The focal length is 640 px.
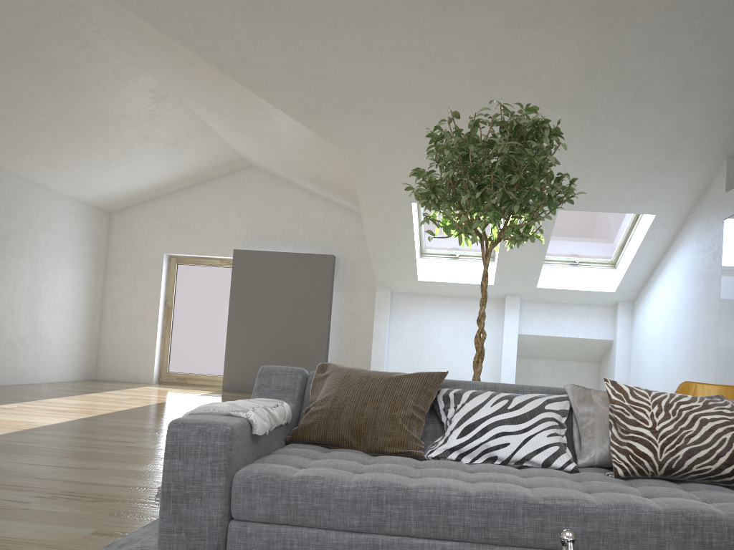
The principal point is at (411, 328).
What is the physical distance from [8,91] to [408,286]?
517cm

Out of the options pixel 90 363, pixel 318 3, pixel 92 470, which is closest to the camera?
pixel 92 470

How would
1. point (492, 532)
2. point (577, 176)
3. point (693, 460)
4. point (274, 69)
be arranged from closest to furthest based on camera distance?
point (492, 532), point (693, 460), point (274, 69), point (577, 176)

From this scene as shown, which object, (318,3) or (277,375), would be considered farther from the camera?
(318,3)

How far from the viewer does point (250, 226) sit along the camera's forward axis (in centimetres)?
1038

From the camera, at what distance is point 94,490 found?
315cm

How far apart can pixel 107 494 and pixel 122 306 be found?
26.9 ft

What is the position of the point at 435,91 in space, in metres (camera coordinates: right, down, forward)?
(0.22, -2.09, 5.61)

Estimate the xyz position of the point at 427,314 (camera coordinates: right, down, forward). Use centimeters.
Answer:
(24, -20, 924)

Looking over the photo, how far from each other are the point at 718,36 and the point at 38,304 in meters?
8.83

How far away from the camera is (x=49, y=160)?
8.24 metres

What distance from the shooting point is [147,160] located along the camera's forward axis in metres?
9.09

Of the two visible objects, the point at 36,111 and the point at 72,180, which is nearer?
the point at 36,111

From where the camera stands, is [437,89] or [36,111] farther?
[36,111]

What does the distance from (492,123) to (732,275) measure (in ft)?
12.5

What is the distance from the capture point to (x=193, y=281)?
10636mm

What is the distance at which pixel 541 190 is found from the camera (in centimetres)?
295

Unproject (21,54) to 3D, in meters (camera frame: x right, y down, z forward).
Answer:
(-3.74, -2.62, 6.11)

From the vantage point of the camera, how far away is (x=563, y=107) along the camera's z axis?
18.5 feet

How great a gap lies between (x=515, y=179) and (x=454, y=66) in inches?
116

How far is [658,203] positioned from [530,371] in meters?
3.79

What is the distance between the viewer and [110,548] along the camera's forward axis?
2293 mm

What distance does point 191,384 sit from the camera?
10542 mm
